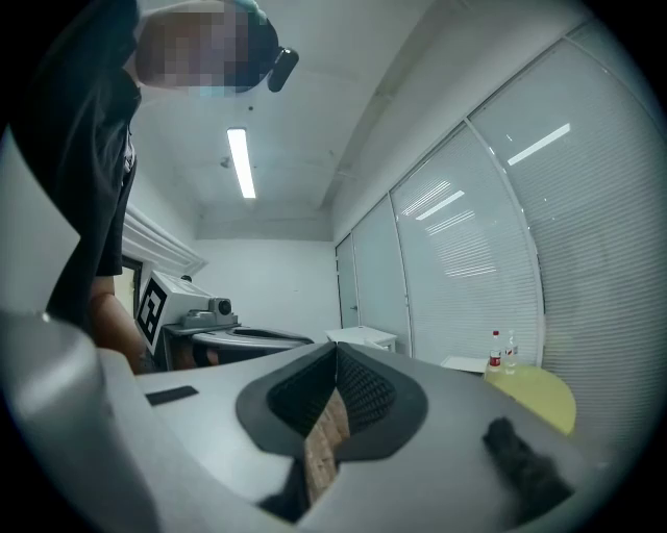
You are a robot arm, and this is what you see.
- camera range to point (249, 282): 123.2 in.
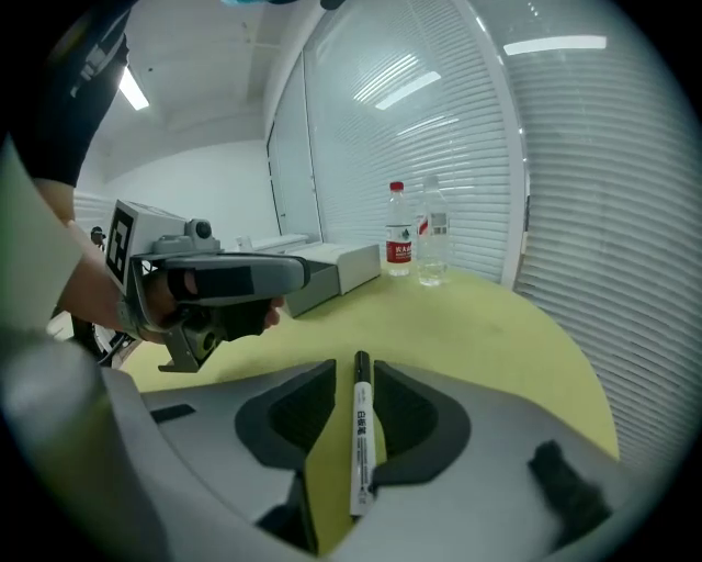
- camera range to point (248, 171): 93.9 in.
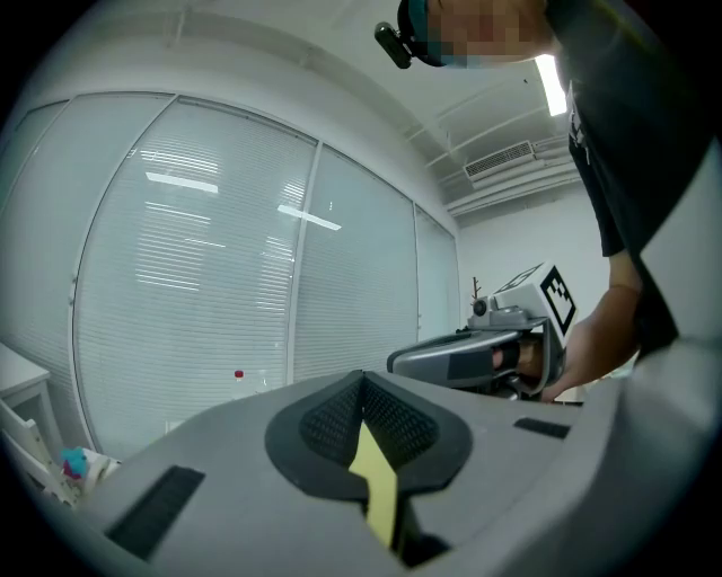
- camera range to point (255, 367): 27.1 in.
